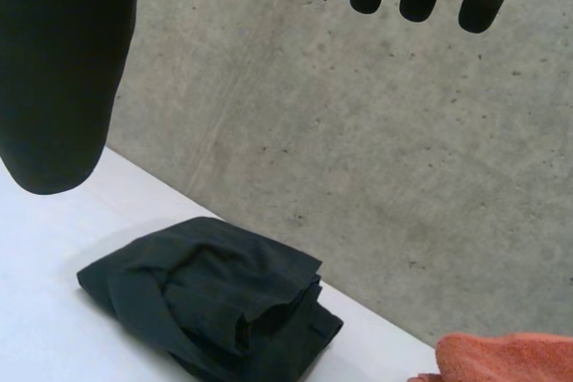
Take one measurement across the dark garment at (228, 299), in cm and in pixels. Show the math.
Real size: about 22.2 cm
Edge pixels: (140, 238), (313, 358)
Size in the image = sqrt((313 - 140)^2 + (358 - 238)^2) = 211 px
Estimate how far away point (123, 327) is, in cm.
37.3
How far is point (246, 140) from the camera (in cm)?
70.1
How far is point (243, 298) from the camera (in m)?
0.352
